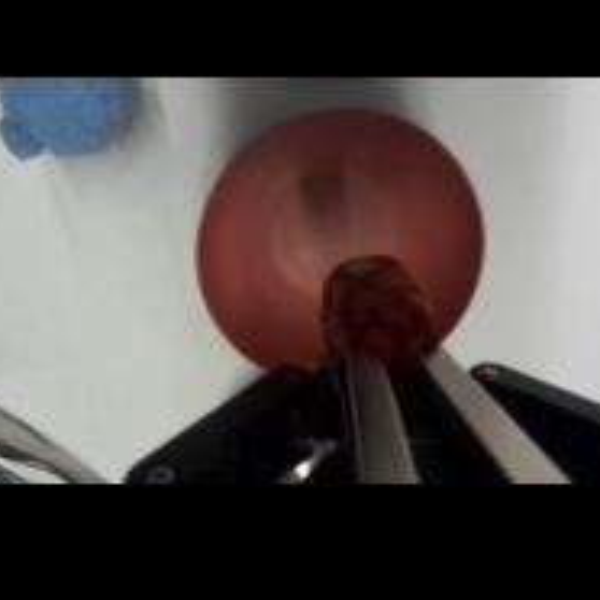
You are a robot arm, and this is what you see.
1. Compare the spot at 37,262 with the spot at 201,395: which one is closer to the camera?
the spot at 37,262
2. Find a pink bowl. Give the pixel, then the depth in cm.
272,243, 28 cm
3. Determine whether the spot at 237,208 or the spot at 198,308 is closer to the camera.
the spot at 237,208
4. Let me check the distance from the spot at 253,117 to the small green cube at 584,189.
I can't answer that: there isn't a small green cube in the photo.
